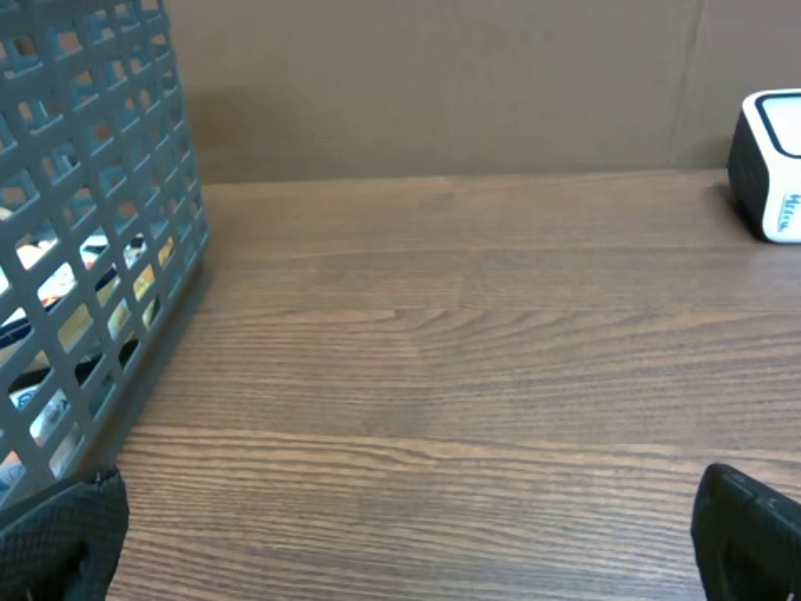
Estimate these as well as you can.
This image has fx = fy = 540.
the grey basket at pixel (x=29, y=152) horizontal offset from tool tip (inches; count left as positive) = 6.2
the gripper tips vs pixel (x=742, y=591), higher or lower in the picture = higher
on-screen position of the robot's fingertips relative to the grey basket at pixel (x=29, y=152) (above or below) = below
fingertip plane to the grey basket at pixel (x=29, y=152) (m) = 0.160
